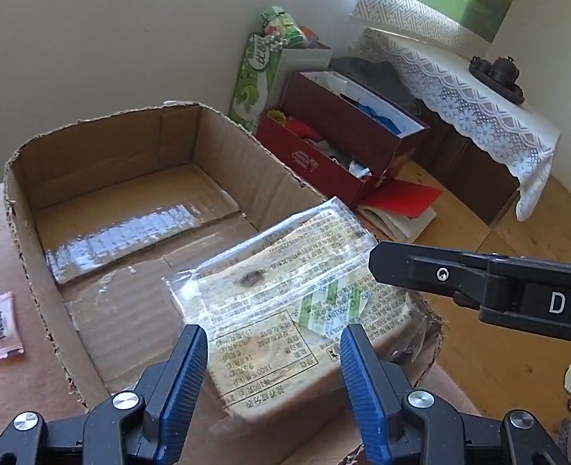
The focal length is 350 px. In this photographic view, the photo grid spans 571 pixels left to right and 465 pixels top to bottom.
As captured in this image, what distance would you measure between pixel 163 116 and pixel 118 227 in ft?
0.316

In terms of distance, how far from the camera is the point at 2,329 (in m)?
0.157

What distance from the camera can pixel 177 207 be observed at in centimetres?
26.7

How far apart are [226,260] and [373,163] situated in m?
0.604

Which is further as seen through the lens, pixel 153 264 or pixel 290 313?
pixel 153 264

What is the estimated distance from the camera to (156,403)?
0.074m

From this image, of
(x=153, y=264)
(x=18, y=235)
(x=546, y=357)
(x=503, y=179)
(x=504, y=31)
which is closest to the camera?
(x=18, y=235)

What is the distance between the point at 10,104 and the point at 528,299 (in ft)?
2.411

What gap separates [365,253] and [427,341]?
60 mm

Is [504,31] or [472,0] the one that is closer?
[472,0]

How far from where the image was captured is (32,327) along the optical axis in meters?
0.171

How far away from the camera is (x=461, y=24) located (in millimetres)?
1290

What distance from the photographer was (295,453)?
0.536 ft

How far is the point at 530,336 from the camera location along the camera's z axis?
26.21 inches

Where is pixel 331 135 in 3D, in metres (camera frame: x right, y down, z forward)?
(0.105, -0.219, 0.771)

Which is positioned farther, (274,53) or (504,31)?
(504,31)

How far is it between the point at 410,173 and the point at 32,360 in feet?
3.296

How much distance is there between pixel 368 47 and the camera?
1020 millimetres

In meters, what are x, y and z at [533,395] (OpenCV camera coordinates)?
(0.531, 0.339, 0.546)

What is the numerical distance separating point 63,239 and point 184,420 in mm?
193

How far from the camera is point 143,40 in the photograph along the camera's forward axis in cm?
59.1

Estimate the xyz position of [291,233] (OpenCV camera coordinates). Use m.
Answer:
(0.003, 0.000, 0.190)

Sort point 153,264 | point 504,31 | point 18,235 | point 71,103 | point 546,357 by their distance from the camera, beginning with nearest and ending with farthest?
1. point 18,235
2. point 153,264
3. point 71,103
4. point 546,357
5. point 504,31
